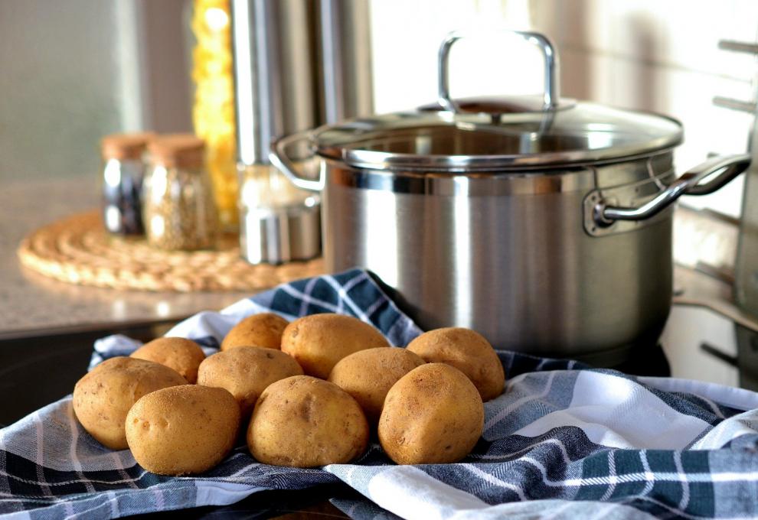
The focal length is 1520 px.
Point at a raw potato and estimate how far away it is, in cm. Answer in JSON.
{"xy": [307, 424], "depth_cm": 84.9}
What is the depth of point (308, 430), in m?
0.850
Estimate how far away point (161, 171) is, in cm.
141.4
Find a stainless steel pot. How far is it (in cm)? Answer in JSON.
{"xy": [512, 212], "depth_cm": 97.5}
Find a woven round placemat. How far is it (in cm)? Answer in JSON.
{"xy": [145, 263], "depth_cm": 139.0}
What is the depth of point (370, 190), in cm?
101.0
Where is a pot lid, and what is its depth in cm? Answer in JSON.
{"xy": [498, 129], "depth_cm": 105.2}
